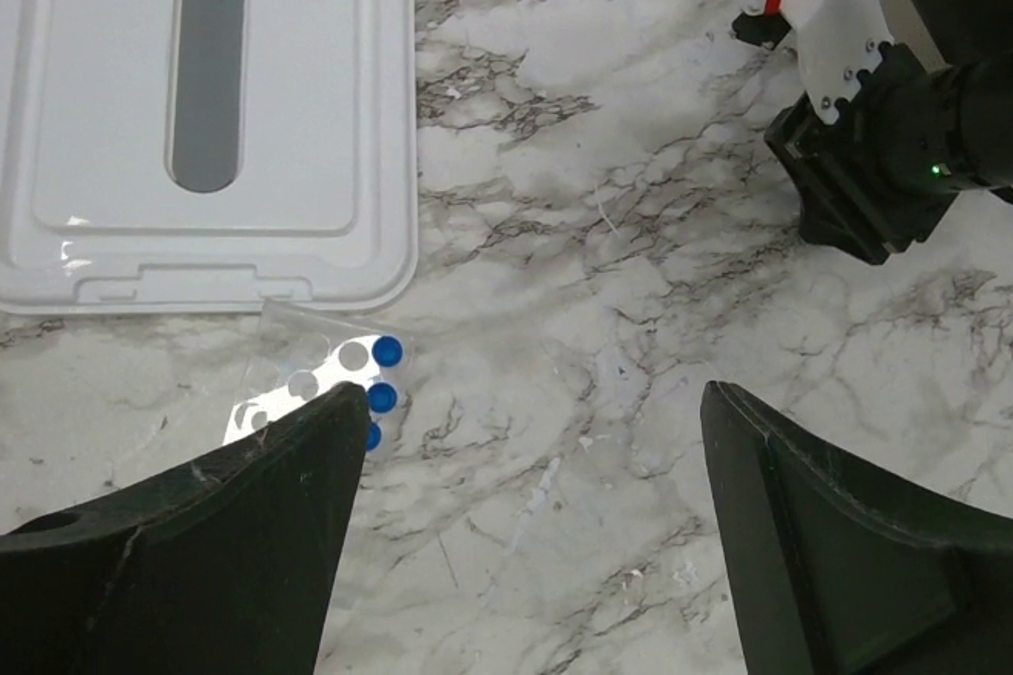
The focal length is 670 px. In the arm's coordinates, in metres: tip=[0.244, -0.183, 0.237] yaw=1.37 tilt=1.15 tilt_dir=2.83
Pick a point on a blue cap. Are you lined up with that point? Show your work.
Blue cap: at (389, 350)
Spot straight below the gripper: (454, 453)
Offset right in the picture ≈ -0.036 m
Offset up in the picture ≈ 0.037 m
Picture right, in the arm's axes = (cos(yaw), sin(yaw)) = (cos(1.37), sin(1.37)) = (0.199, 0.980)
Picture up, in the arm's axes = (-sin(yaw), cos(yaw)) = (-0.980, 0.199)
Move = offset right · picture right + offset up · picture up = -0.036 · (0.199, 0.980) + 0.037 · (-0.980, 0.199) = (-0.043, -0.028) m
Target = tip + move = (0.244, -0.183) + (-0.043, -0.028) = (0.201, -0.211) m
Length of the move = √((-0.043)² + (-0.028)²) = 0.051 m
Lined up (within 0.02 m)? 0.051 ≥ 0.02, so no
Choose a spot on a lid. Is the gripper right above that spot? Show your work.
Lid: at (190, 174)
Spot straight below the gripper: (454, 453)
Offset right in the picture ≈ -0.142 m
Offset up in the picture ≈ 0.138 m
Picture right, in the arm's axes = (cos(yaw), sin(yaw)) = (cos(1.37), sin(1.37)) = (0.199, 0.980)
Picture up, in the arm's axes = (-sin(yaw), cos(yaw)) = (-0.980, 0.199)
Move = offset right · picture right + offset up · picture up = -0.142 · (0.199, 0.980) + 0.138 · (-0.980, 0.199) = (-0.163, -0.112) m
Target = tip + move = (0.244, -0.183) + (-0.163, -0.112) = (0.081, -0.295) m
Length of the move = √((-0.163)² + (-0.112)²) = 0.198 m
Lined up (within 0.02 m)? 0.198 ≥ 0.02, so no
